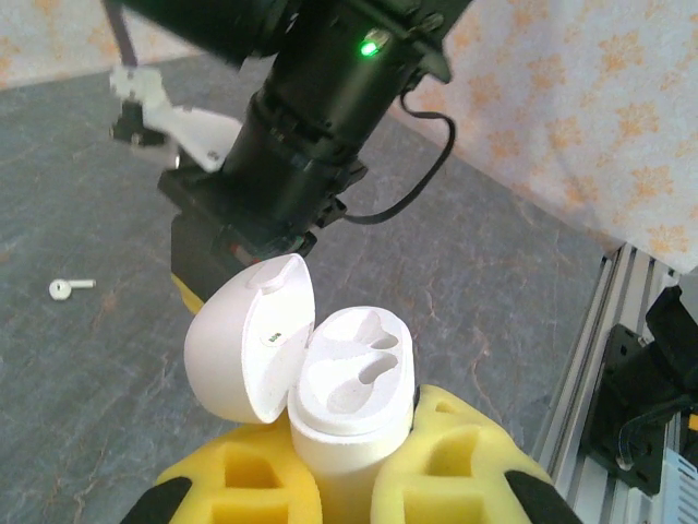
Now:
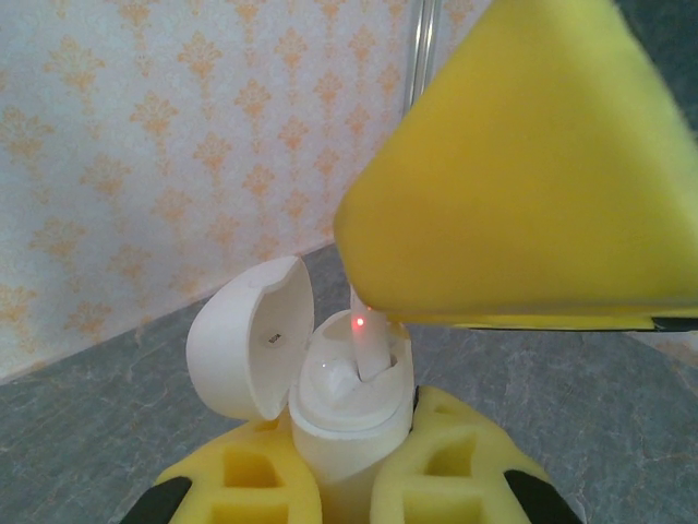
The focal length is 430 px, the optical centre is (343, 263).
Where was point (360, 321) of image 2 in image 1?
moved
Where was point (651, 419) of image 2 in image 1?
[492, 236]
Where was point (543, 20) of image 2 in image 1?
out of view
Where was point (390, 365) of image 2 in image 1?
moved
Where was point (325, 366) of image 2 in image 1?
moved
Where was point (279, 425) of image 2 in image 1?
moved
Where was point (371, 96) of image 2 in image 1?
out of view
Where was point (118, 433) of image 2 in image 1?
out of view
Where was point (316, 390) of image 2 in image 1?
moved
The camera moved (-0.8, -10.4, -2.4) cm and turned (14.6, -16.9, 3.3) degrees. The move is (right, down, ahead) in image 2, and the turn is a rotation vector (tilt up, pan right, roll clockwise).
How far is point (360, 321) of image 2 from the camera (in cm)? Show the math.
Same point in image 1: it moved, so can't triangulate
Depth ~ 7.4 cm
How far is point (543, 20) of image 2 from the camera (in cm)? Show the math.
Same point in image 1: out of view, so can't triangulate
Depth ~ 3.6 cm
